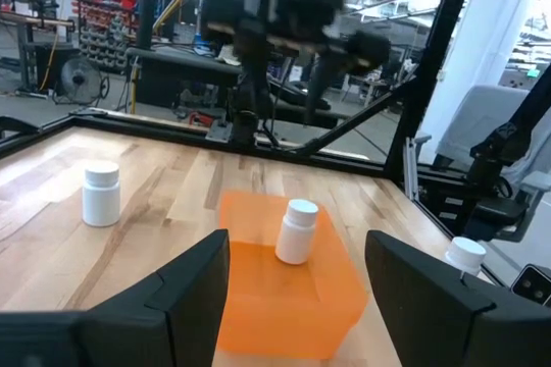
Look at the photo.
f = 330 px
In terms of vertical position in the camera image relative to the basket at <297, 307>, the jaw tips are further up.
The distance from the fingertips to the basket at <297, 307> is 0.154 meters.
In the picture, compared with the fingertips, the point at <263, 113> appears higher.
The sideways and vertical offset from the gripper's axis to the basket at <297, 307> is 0.010 meters to the right and 0.113 meters down.
